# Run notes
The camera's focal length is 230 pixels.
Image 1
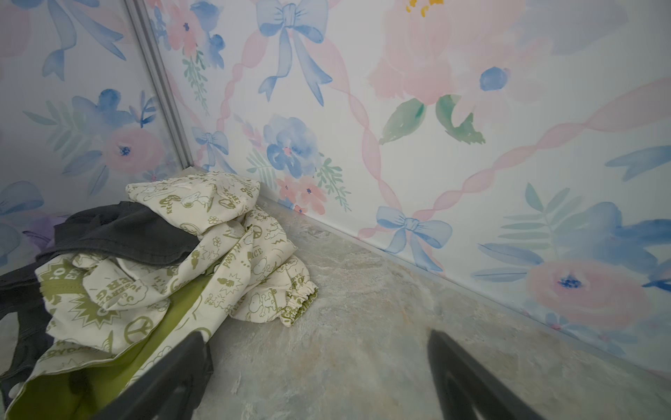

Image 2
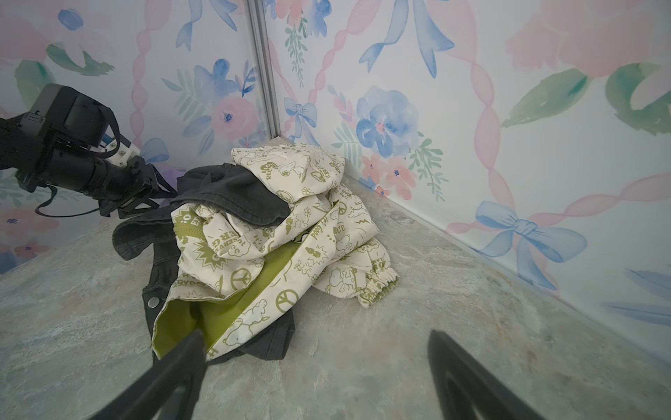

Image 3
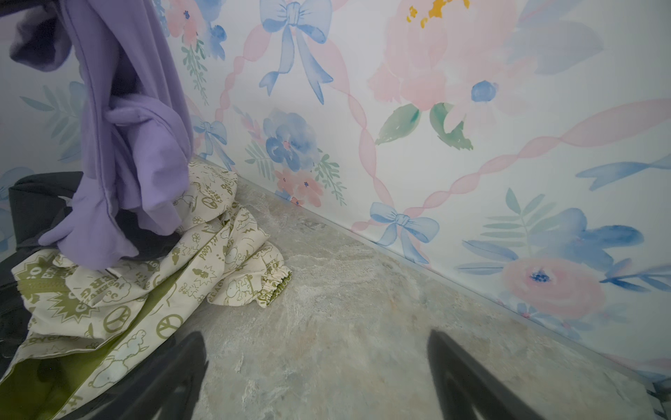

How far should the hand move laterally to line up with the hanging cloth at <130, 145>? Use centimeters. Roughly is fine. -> 18 left
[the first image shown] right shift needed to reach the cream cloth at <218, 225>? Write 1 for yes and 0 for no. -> 0
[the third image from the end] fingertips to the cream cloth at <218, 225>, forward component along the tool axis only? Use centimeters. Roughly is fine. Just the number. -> 28
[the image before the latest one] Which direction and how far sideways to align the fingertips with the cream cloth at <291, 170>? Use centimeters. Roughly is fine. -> 4 left
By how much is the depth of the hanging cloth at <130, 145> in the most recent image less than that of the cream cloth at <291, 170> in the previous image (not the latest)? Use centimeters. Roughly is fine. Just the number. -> 16
